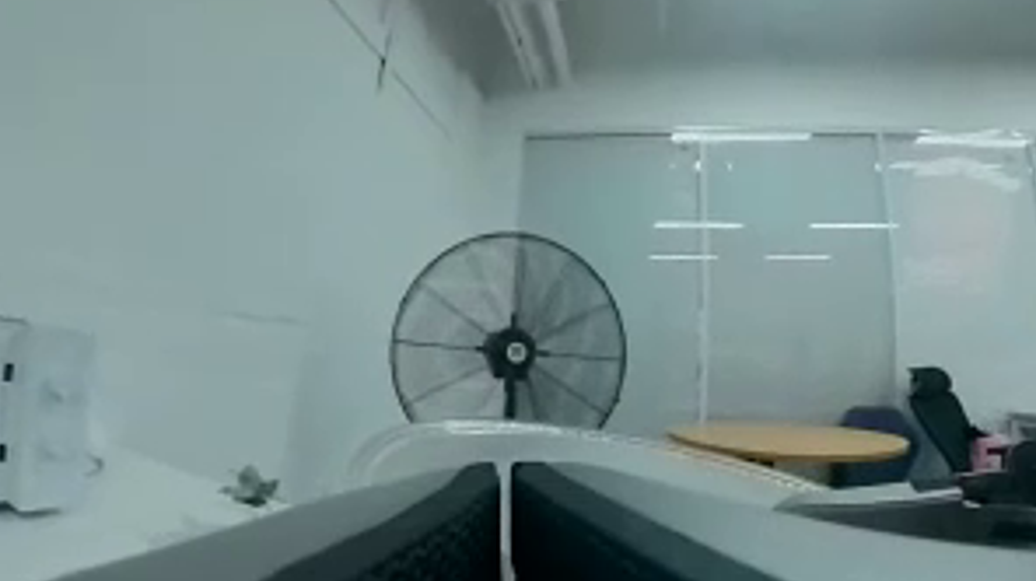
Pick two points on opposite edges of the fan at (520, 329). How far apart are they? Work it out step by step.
Real span ≈ 70.1 cm
Edge pixels: (393, 327), (621, 332)
Span in the image = √((621 - 393)² + (332 - 327)²) = 228 px
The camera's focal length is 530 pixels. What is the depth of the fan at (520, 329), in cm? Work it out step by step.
Depth = focal length × real span / span in the image = 530 × 70.1 / 228 = 163.0 cm
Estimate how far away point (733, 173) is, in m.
2.661
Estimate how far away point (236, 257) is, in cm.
124.9
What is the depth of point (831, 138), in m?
2.577
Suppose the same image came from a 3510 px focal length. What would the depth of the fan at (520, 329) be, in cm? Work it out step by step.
Depth = focal length × real span / span in the image = 3510 × 70.1 / 228 = 1079.2 cm
